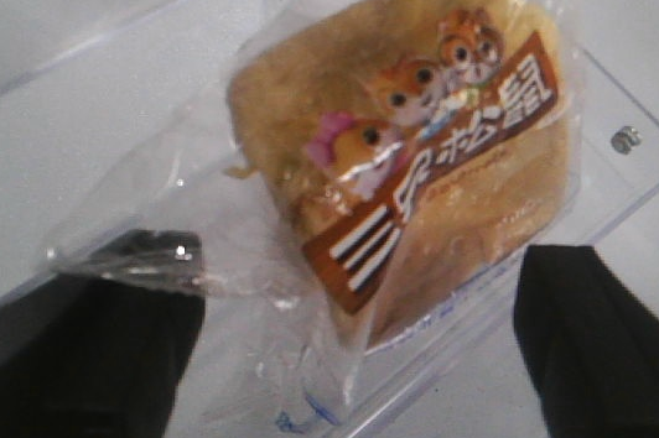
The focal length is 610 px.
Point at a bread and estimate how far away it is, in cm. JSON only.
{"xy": [404, 125], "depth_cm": 12.3}
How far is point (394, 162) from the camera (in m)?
0.122
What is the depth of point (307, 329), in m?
0.150
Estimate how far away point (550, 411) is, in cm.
9.2
